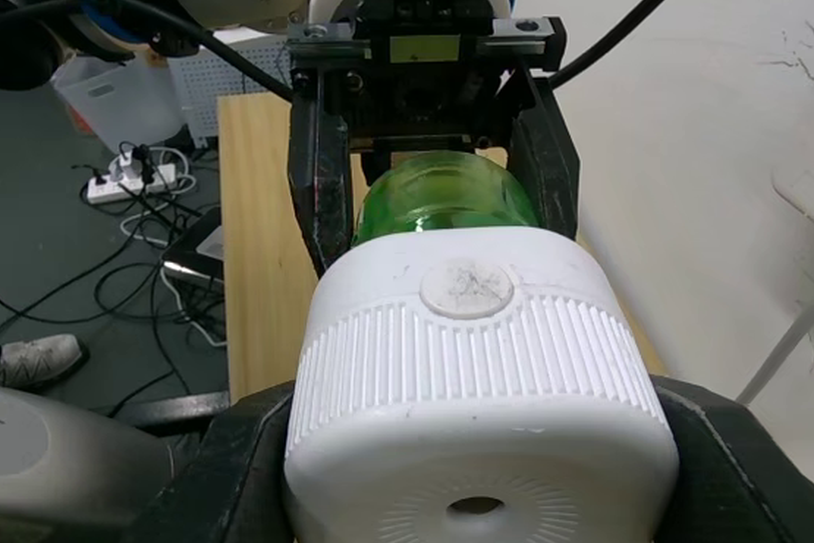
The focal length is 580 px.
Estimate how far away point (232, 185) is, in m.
0.51
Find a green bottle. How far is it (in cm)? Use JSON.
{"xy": [442, 188], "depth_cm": 12.0}
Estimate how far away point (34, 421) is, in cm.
36.7
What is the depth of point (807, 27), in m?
0.26
